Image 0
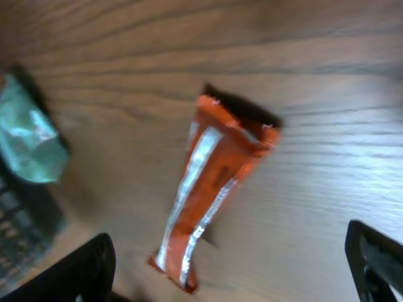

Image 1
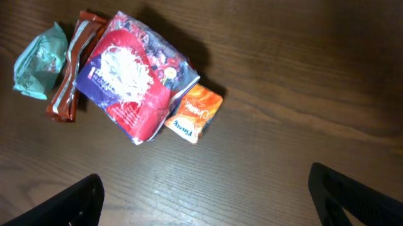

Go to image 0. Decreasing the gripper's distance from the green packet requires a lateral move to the left.
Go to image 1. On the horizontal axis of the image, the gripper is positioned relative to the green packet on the right.
